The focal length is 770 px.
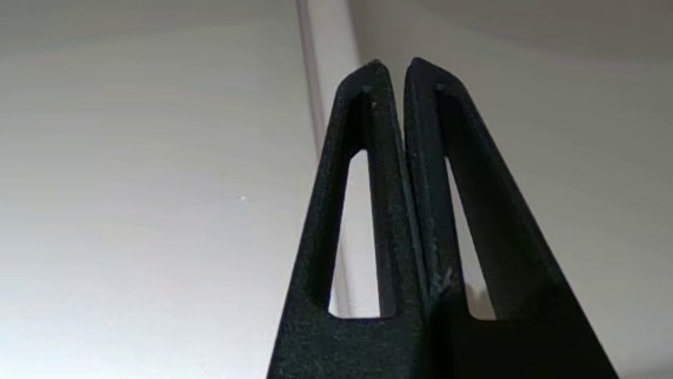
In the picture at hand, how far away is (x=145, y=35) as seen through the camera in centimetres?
37.2

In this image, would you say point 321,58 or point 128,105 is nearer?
point 321,58

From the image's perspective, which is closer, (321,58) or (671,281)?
(321,58)

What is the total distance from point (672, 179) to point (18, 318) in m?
0.30

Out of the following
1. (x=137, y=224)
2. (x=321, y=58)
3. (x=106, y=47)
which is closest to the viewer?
(x=321, y=58)

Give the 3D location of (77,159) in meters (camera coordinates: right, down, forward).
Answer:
(-0.114, -0.013, 0.332)

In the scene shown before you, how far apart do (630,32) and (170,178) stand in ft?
0.90

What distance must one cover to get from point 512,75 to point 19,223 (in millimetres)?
250

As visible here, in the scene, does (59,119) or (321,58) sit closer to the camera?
(321,58)

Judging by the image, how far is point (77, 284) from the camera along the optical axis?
29.6 cm

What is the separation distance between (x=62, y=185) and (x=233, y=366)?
0.384 feet

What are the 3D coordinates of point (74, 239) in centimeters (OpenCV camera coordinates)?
(-10.6, 2.0, 30.9)

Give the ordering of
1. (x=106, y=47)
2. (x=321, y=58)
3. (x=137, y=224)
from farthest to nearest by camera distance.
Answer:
(x=106, y=47) → (x=137, y=224) → (x=321, y=58)

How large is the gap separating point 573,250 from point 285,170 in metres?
0.14

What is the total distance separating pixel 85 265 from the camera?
301 mm

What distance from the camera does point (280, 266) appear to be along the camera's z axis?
11.42 inches

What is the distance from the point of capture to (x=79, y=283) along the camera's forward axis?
0.30 meters

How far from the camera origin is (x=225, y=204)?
0.31 meters

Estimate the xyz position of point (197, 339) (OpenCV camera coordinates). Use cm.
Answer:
(-5.0, 5.3, 27.7)

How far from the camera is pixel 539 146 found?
375 mm

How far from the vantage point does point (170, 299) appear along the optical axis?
0.943 ft

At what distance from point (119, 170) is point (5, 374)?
0.304ft

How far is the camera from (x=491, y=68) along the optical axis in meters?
0.40
